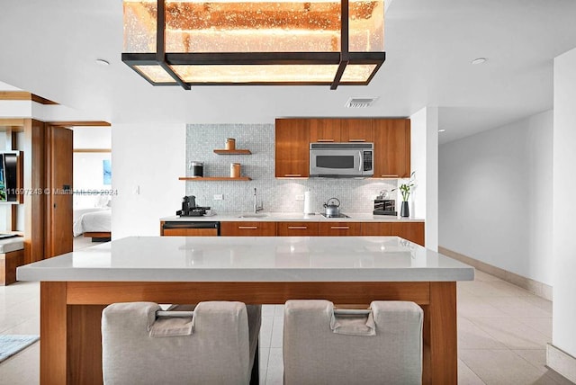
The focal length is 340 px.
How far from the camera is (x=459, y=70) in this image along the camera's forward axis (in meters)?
2.81

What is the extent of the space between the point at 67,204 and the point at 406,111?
5.50m

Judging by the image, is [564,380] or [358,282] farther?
[564,380]

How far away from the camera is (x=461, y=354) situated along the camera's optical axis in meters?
2.61

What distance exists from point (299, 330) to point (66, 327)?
1.00 meters

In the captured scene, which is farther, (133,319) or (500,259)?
(500,259)

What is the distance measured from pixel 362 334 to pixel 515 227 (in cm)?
464

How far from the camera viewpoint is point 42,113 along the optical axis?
5004 millimetres

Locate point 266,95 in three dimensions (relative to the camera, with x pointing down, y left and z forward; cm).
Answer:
(-103, 23, 359)

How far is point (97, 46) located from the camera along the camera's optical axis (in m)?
2.35

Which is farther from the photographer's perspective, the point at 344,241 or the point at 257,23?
the point at 344,241

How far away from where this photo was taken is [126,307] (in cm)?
110

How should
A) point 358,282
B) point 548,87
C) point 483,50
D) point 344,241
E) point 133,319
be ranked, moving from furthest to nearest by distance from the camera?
1. point 548,87
2. point 483,50
3. point 344,241
4. point 358,282
5. point 133,319

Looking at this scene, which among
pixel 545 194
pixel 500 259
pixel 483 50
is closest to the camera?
pixel 483 50

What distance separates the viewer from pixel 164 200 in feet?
16.8

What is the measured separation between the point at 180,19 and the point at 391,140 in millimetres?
3669

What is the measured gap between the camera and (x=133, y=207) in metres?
5.12

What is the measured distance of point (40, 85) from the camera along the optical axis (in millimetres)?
3203

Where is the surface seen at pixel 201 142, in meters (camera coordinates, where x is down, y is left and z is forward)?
(-0.75, 1.31, 5.06)

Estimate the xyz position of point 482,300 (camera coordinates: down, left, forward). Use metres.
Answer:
(1.25, -2.24, 3.86)

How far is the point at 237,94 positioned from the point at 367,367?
302cm

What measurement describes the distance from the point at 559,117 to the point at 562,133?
13 cm

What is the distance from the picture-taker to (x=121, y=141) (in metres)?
5.10
